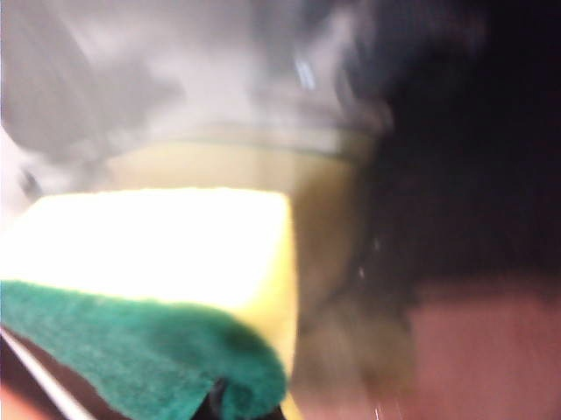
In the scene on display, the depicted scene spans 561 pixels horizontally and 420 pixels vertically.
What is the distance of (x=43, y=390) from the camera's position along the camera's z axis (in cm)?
36.7
